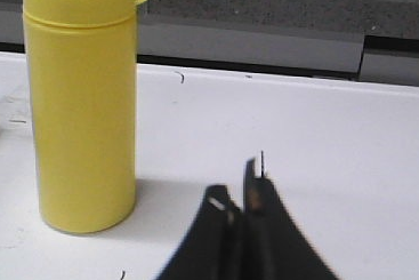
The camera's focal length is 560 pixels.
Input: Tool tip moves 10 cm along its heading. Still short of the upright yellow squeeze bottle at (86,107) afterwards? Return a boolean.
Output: true
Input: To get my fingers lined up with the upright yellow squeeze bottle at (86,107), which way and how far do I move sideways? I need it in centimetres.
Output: That's 8.7 cm to the left.
